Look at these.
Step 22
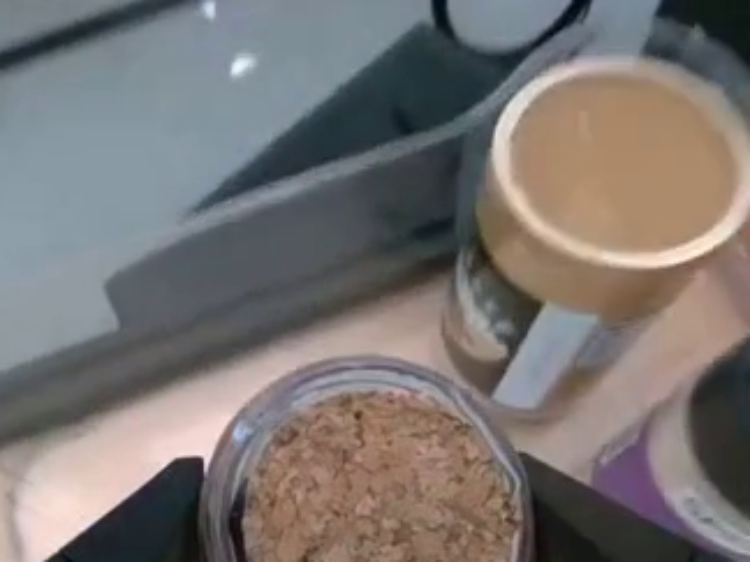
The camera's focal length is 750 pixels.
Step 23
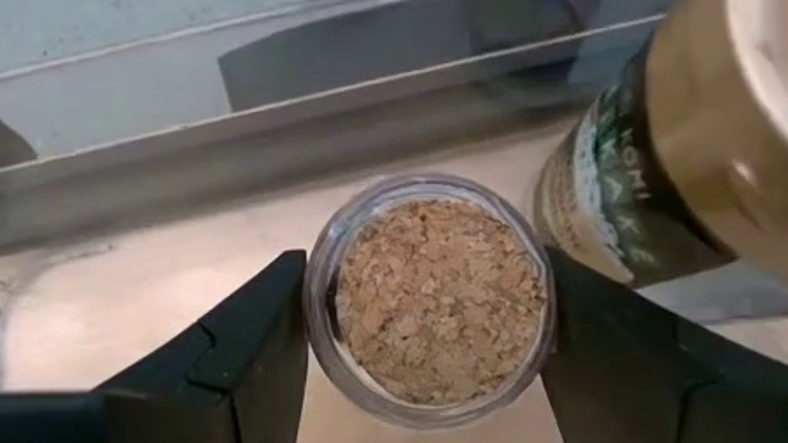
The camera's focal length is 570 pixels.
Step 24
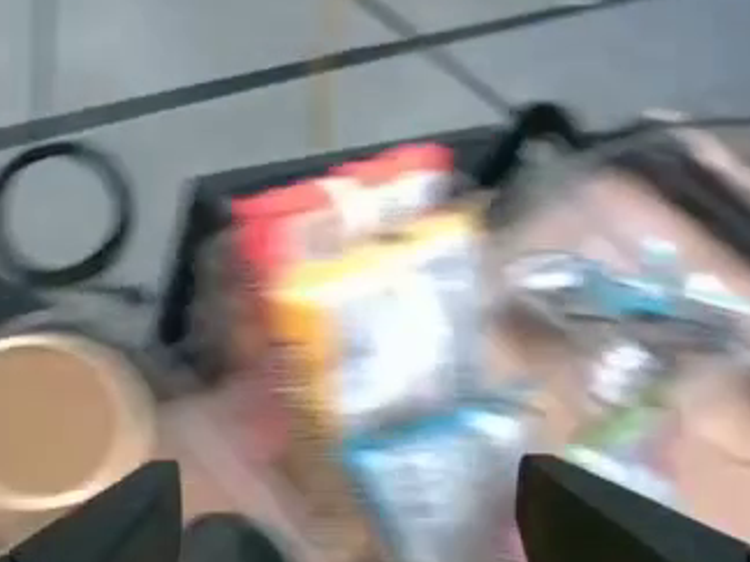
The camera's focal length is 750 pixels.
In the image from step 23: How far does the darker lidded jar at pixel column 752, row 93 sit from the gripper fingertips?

About 6.3 centimetres.

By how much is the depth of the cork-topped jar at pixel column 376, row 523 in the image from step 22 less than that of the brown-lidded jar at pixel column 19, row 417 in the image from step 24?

12.2 centimetres.

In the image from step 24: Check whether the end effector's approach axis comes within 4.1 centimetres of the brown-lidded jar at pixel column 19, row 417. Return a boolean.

False

